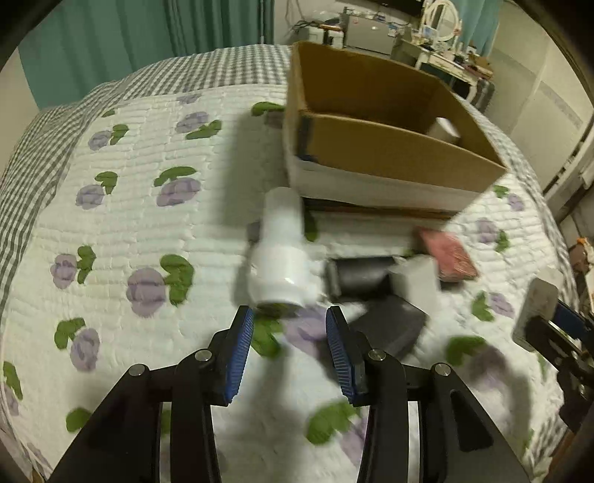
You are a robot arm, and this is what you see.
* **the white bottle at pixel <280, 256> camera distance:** 0.154 m
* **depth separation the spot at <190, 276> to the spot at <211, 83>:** 0.118 m
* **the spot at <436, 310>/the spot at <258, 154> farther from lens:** The spot at <258, 154>
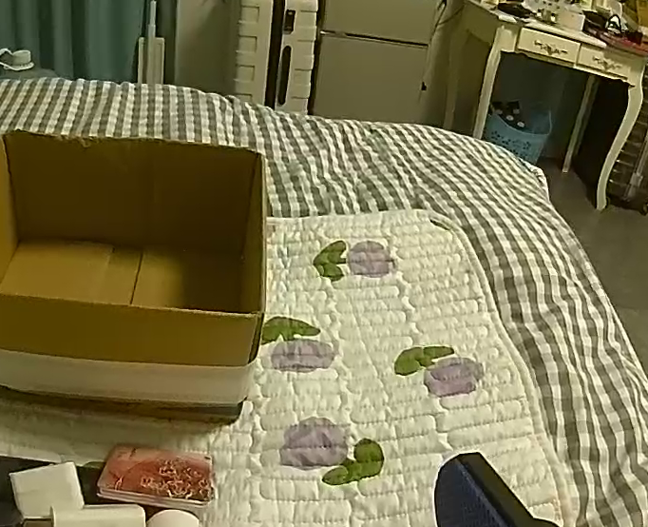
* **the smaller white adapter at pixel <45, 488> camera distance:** 0.285 m
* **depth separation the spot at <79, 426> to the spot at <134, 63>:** 1.945 m
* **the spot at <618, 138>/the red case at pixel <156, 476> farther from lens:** The spot at <618, 138>
